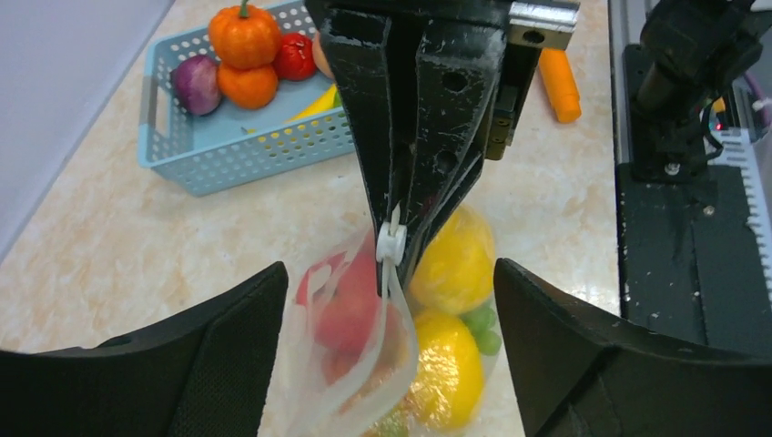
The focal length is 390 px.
Query: What is the depth gap between the gripper fingertips and the lemon @ (452, 282), along the approach direction only?
[1] 5.4 centimetres
[2] 8.4 centimetres
Result: [1]
Query: How far to the side of the end effector does the lemon @ (452, 282) lie?
[1] left: 3.9 centimetres
[2] right: 3.9 centimetres
Result: [2]
Query: Give me the range from the camera to the bag @ (395, 354).
[1] 10.5 centimetres
[2] 18.6 centimetres
[3] 5.9 centimetres
[4] 3.3 centimetres
Result: [2]
